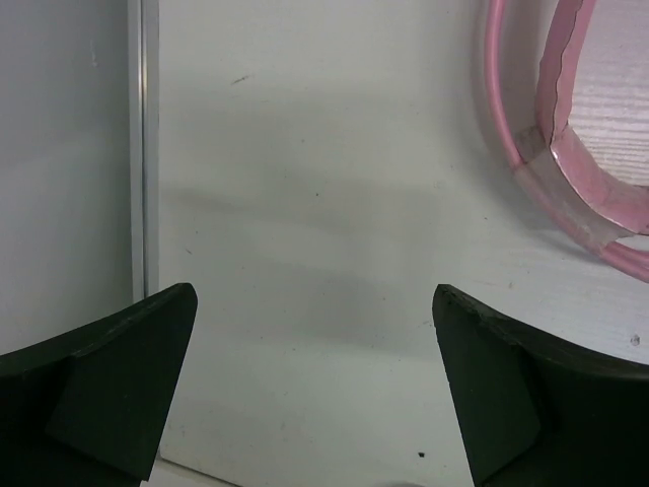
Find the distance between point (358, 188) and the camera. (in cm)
About 20.7 cm.

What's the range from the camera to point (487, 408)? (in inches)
It's about 3.9 in away.

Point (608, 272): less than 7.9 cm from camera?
No.

